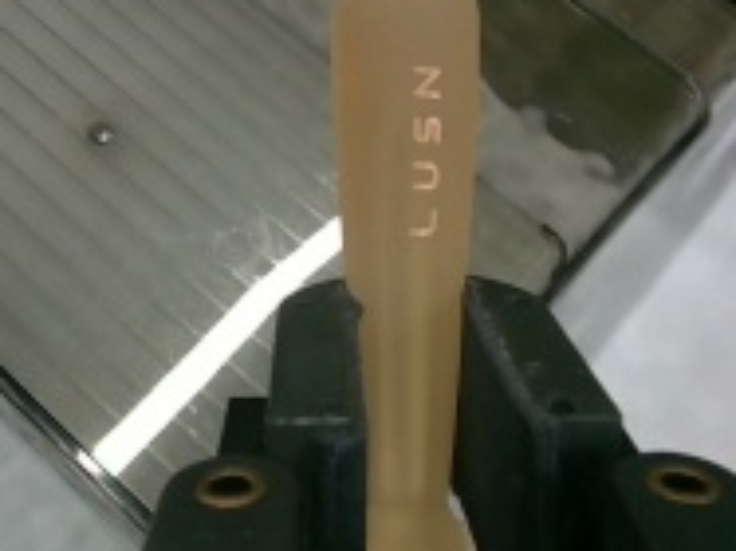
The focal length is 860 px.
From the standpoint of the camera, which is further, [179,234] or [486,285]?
[179,234]

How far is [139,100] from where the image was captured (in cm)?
26.1

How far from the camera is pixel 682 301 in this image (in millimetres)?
267

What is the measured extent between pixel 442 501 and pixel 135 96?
0.205 metres

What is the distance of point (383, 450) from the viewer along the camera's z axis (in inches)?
3.48

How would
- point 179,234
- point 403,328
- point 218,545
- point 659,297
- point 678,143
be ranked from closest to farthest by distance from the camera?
point 218,545 < point 403,328 < point 678,143 < point 179,234 < point 659,297

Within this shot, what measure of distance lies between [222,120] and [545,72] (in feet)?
0.325

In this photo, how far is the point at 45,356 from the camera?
220mm

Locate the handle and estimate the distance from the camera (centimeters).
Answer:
(407, 116), 8.4 centimeters

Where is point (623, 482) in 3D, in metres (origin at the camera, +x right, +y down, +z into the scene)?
(0.021, 0.017, 0.070)

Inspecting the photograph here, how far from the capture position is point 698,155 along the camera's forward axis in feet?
0.964

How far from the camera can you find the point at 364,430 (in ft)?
0.244

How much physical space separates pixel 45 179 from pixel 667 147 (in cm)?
16.7

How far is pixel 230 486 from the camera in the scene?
0.070 metres

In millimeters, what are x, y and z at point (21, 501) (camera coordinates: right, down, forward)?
(-84, 55, 202)

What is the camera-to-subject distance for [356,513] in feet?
0.244

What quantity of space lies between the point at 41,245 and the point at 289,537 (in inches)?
7.57
